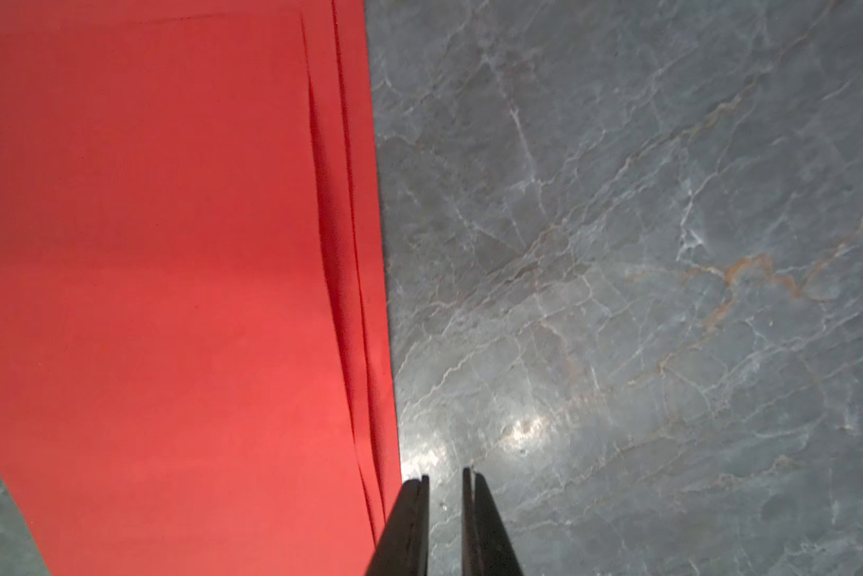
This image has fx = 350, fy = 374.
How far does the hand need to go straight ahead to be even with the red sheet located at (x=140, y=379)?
The red sheet located at (x=140, y=379) is 4.7 cm ahead.
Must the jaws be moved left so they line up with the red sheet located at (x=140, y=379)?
Yes
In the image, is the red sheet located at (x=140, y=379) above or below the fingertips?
In the image, the red sheet located at (x=140, y=379) is above the fingertips.
